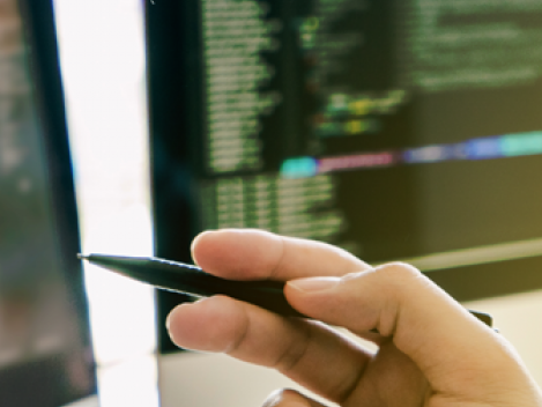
Query: what is distance of the black stylus pen at [209, 285] to the camera
A rough figure will do. Answer in a sentence.
Result: I'd say 33 cm.
Query: The black stylus pen at [209, 285] — real length? A rough figure will do. Answer in a sentence.
Result: It comes to about 14 cm.
